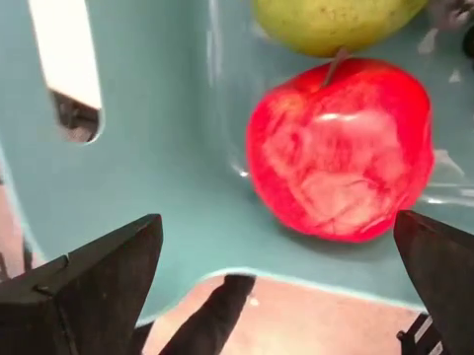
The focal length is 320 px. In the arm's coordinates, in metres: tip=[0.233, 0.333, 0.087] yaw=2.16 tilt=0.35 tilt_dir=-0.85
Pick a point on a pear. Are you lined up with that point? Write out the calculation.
Pear: at (337, 21)
Where the gripper would land: (303, 196)
Gap right in the picture ≈ 0.006 m
Gap up in the picture ≈ 0.065 m
Picture right, in the arm's axes = (cos(yaw), sin(yaw)) = (cos(2.16), sin(2.16)) = (-0.556, 0.831)
Picture up, in the arm's axes = (-sin(yaw), cos(yaw)) = (-0.831, -0.556)
Move = gap right × picture right + gap up × picture up = 0.006 × (-0.556, 0.831) + 0.065 × (-0.831, -0.556) = (-0.057, -0.031) m
Goal = tip + move = (0.233, 0.333) + (-0.057, -0.031) = (0.176, 0.302) m
Length of the move = √((-0.057)² + (-0.031)²) = 0.065 m
Lined up (within 0.02 m)? 0.065 ≥ 0.02, so no
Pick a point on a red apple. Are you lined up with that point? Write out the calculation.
Red apple: at (339, 148)
Where the gripper would land: (303, 196)
Gap right in the picture ≈ 0.011 m
Gap up in the picture ≈ 0.022 m
Picture right, in the arm's axes = (cos(yaw), sin(yaw)) = (cos(2.16), sin(2.16)) = (-0.556, 0.831)
Picture up, in the arm's axes = (-sin(yaw), cos(yaw)) = (-0.831, -0.556)
Move = gap right × picture right + gap up × picture up = 0.011 × (-0.556, 0.831) + 0.022 × (-0.831, -0.556) = (-0.024, -0.003) m
Goal = tip + move = (0.233, 0.333) + (-0.024, -0.003) = (0.209, 0.330) m
Length of the move = √((-0.024)² + (-0.003)²) = 0.024 m
Lined up (within 0.02 m)? 0.024 ≥ 0.02, so no
